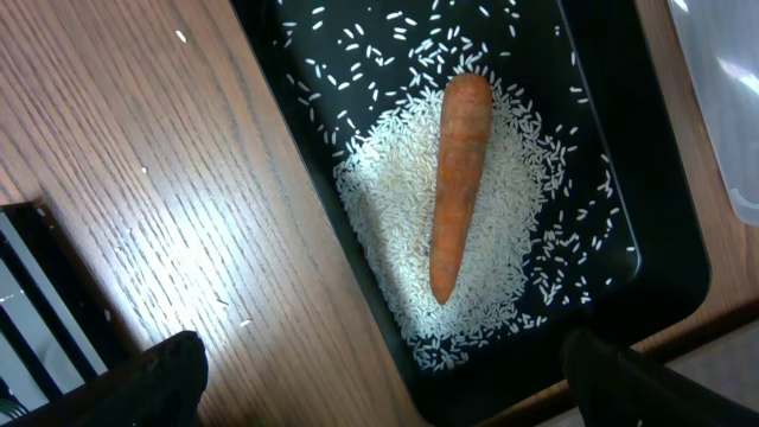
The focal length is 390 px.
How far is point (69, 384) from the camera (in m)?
0.202
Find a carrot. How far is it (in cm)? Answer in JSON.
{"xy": [467, 100], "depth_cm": 20.2}
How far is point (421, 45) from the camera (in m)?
0.220
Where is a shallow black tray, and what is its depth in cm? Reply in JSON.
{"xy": [657, 292], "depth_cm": 24.4}
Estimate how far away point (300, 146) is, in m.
0.209
